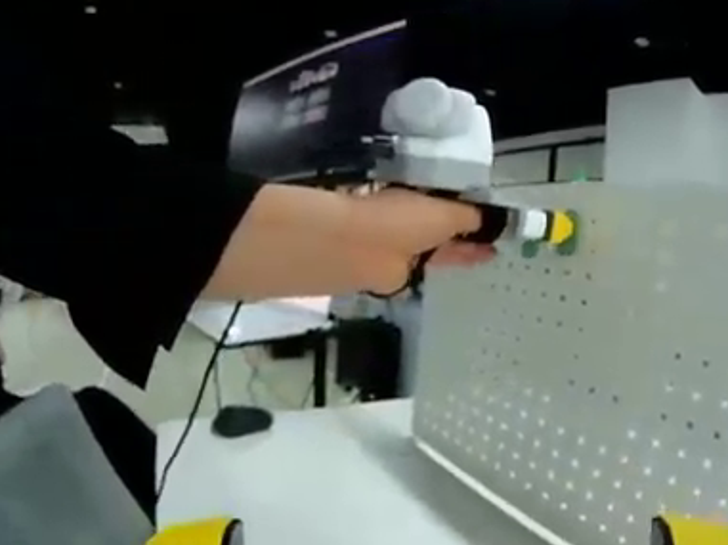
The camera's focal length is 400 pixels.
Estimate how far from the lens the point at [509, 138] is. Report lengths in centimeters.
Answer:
420.6 centimeters
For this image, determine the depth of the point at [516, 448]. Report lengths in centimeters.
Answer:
38.6 centimeters
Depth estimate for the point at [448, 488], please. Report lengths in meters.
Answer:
0.442 meters
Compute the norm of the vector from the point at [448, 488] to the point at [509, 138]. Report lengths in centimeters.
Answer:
443.4 centimeters
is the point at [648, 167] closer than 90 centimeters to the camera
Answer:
Nope
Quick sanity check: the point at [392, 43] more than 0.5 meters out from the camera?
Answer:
Yep
